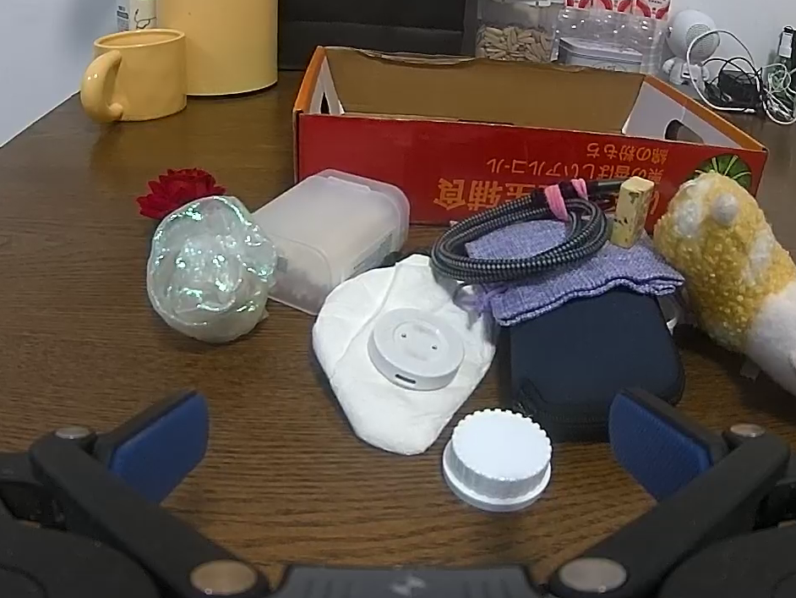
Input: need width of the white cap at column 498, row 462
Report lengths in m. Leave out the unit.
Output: 0.04
